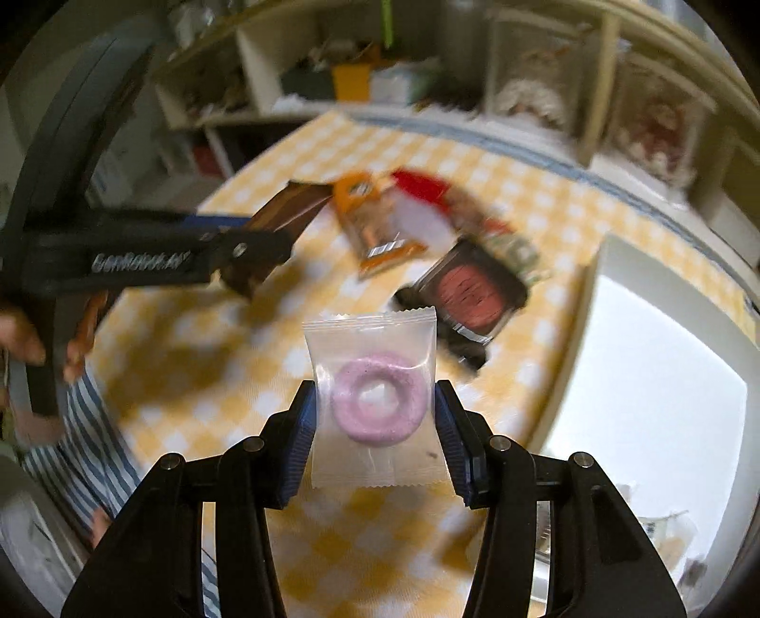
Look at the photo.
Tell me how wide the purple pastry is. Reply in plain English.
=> The true width of the purple pastry is 0.036 m.
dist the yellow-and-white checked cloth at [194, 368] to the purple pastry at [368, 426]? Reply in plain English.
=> Straight-line distance, the yellow-and-white checked cloth at [194, 368] to the purple pastry at [368, 426]: 0.190 m.
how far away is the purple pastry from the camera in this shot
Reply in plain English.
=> Seen from the camera, the purple pastry lies at a depth of 0.098 m.
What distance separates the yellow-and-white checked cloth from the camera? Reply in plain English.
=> The range from the camera to the yellow-and-white checked cloth is 0.212 m.
